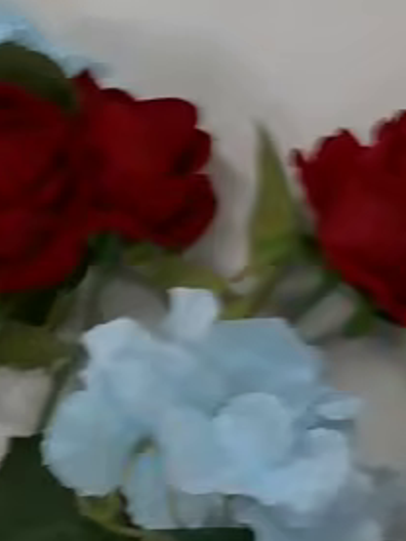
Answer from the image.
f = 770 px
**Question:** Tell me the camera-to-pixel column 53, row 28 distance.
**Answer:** Depth: 51.2 cm.

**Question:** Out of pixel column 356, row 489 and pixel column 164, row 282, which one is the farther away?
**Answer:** Pixel column 164, row 282 is the more distant one.

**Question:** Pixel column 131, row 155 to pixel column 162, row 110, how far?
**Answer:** Around 2.5 cm, point to point.

